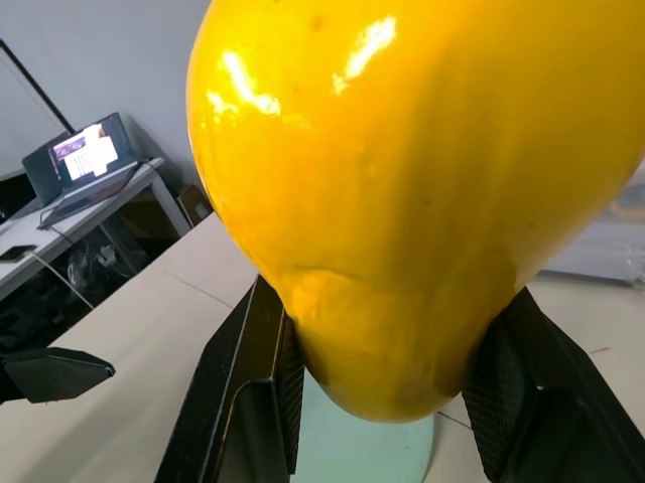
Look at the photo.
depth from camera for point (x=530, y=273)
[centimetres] ~6.0 centimetres
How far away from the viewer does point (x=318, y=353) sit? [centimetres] ~6.9 centimetres
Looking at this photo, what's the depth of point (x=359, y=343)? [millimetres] ~62 millimetres
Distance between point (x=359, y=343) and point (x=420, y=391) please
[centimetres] ~1.7 centimetres
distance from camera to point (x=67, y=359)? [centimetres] ~19.5 centimetres
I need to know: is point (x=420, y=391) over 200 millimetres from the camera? No
